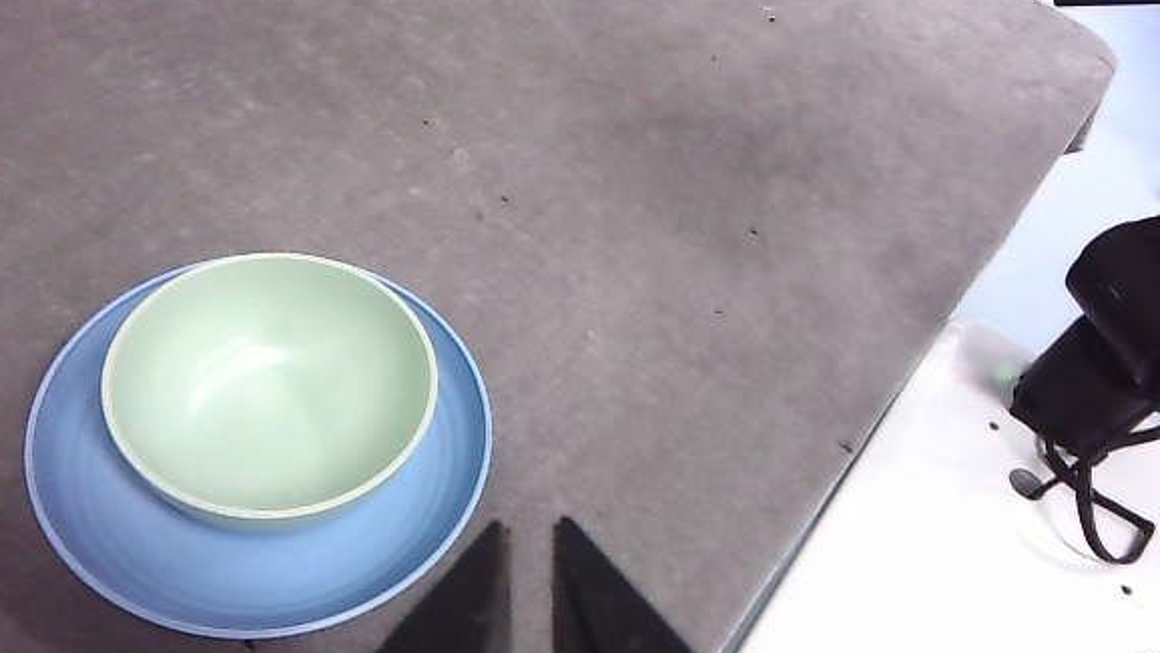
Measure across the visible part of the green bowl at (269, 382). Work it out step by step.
Real size: about 14.2 cm
Opposite edges: (103, 387), (436, 387)
Size in pixels = 436 - 103 = 333 px
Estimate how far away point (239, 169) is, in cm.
54.3
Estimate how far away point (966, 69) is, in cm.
77.9
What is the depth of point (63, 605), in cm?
37.5
